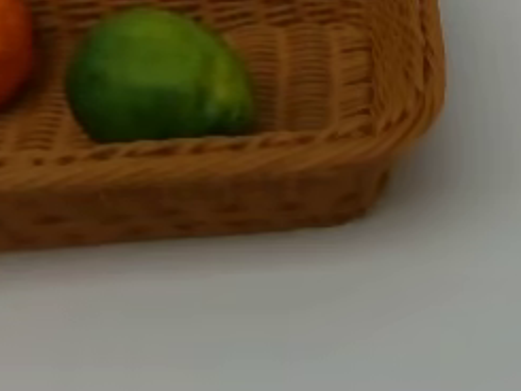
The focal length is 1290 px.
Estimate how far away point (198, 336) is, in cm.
51.5
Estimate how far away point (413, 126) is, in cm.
50.5
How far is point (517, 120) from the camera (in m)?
0.601
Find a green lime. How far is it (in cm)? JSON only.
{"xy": [149, 73], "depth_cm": 53.8}
